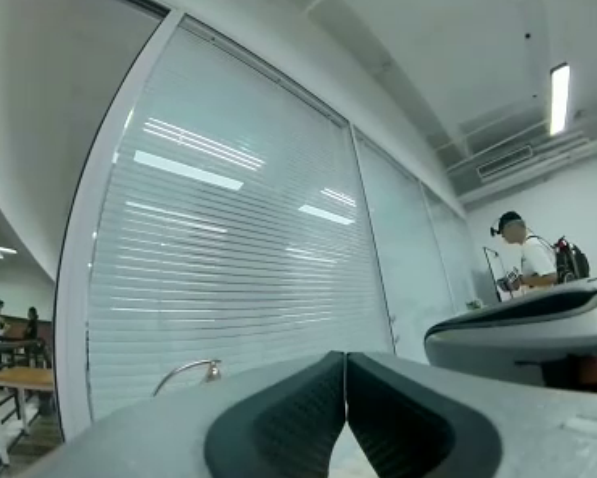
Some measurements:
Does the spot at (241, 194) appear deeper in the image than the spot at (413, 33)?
no
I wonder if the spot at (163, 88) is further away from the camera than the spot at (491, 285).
no
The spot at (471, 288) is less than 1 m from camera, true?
no
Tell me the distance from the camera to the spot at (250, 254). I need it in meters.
0.70 m
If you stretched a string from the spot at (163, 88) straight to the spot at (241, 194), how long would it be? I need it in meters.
0.42 m
